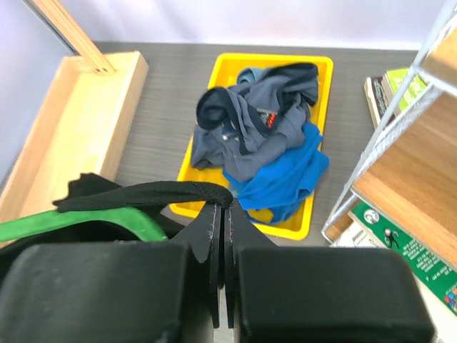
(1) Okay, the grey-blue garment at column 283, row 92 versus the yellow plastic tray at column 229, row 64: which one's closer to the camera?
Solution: the grey-blue garment
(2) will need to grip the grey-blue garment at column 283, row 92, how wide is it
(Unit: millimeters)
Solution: 185 mm
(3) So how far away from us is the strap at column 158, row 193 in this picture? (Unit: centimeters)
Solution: 14 cm
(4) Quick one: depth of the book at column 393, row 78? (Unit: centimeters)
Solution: 52 cm
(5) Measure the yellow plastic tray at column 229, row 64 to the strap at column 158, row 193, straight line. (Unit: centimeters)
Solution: 55 cm
